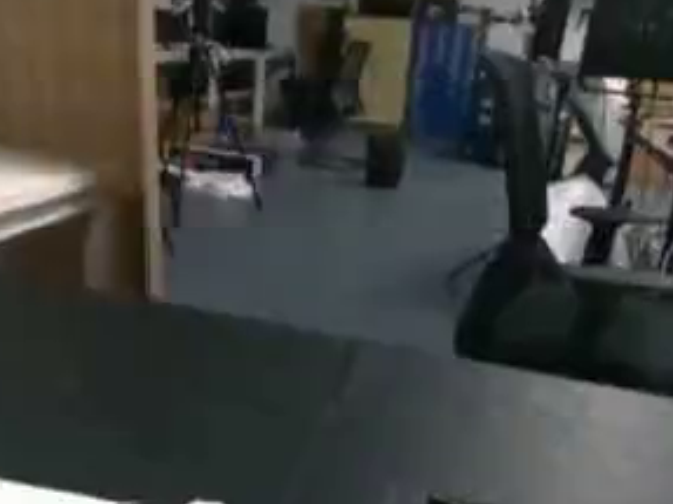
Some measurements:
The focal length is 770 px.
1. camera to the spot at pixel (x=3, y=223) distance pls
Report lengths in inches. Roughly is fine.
39
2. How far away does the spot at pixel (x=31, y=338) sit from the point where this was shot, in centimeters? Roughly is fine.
55
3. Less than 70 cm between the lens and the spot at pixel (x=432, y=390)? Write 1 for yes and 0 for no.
1
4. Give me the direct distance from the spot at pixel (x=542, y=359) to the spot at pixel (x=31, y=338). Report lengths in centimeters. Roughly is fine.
118
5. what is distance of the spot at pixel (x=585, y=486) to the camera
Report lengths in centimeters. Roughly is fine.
43
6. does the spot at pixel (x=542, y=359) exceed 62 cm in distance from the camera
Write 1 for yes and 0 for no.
1
